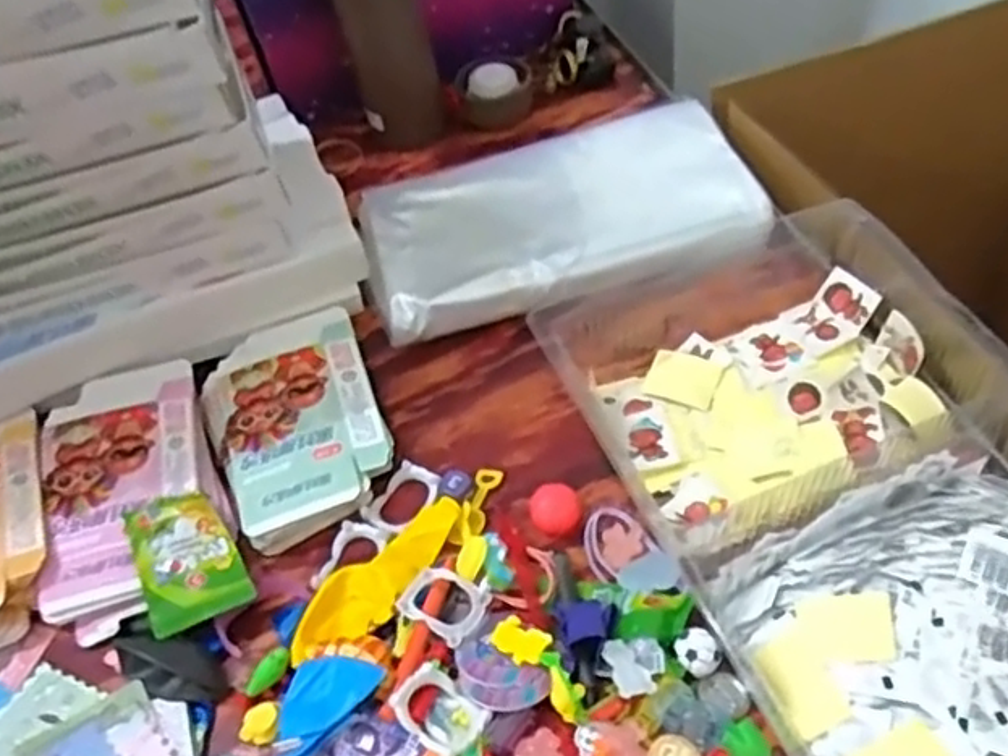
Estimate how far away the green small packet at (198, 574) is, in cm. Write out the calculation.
Edge pixels: (155, 498), (206, 621)
Physical size: about 6.8 cm
Apparent size = sqrt((206 - 155)^2 + (621 - 498)^2) = 133 px
Focal length: about 940 px
Distance = focal length * physical size / apparent size = 940 * 6.8 / 133 = 48.1 cm
